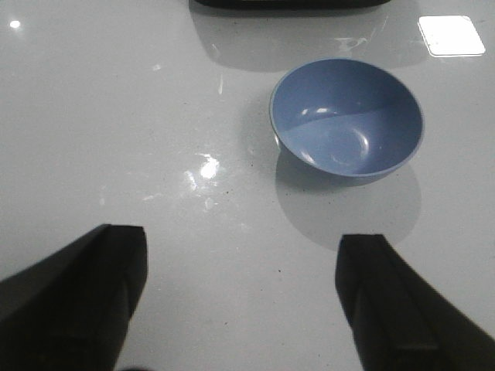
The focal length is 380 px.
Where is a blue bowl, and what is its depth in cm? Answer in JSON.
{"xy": [343, 114], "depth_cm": 39.7}
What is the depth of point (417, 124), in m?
0.336
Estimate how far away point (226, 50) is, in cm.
45.6
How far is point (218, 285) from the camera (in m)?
0.309
